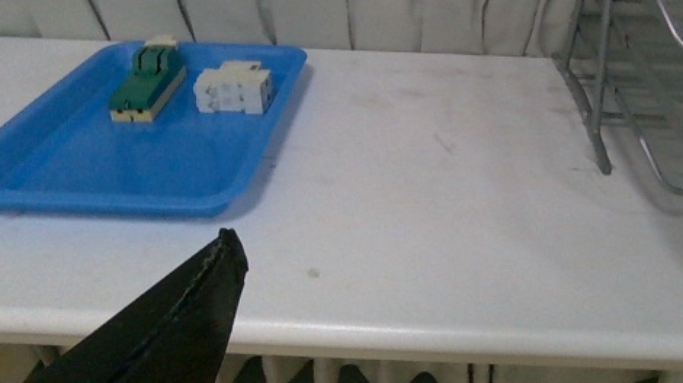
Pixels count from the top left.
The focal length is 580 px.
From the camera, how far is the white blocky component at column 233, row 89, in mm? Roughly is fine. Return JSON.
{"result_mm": 653}
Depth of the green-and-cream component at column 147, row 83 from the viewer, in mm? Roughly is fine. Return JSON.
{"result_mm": 664}
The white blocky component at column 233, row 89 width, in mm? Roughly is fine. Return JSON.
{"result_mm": 86}
